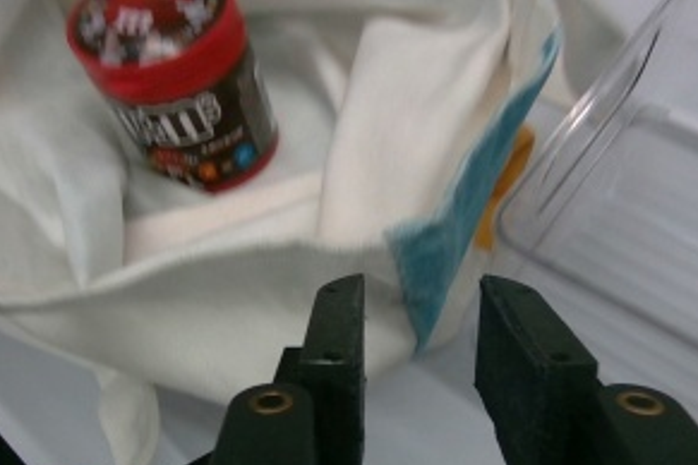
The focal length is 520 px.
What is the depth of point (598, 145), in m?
0.24
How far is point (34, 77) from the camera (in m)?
0.24
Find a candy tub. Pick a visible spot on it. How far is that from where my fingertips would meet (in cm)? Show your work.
Where the fingertips would meet: pixel (419, 315), depth ≈ 11.2 cm
Candy tub: pixel (176, 89), depth ≈ 18.9 cm
Ahead = object depth − fingertip depth = 18.9 − 11.2 = 7.7 cm
Right of the fingertips ≈ -8.2 cm
Down from the fingertips ≈ -7.7 cm
Straight-line distance = √(ahead² + right² + down²) = √(7.7² + (-8.2)² + (-7.7)²) = 13.6 cm
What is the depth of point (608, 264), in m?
0.21
